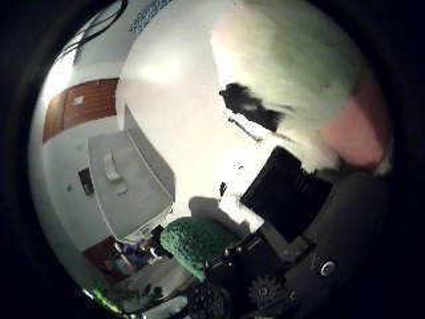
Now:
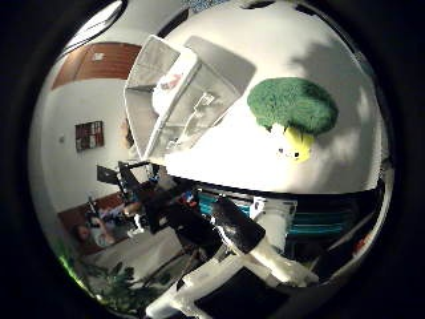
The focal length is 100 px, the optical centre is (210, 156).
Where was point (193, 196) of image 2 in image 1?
hidden
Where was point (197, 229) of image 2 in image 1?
hidden
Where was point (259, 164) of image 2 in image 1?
hidden
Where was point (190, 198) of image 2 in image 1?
hidden
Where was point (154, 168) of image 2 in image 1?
hidden
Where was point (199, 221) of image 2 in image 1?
hidden
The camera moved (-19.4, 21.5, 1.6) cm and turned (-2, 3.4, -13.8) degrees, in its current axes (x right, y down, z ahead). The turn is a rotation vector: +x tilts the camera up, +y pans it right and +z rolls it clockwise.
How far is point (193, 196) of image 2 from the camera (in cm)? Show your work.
Same point in image 1: hidden, so can't triangulate
Estimated depth: about 109.5 cm
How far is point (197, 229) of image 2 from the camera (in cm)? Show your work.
Same point in image 1: hidden, so can't triangulate
Estimated depth: about 126.5 cm
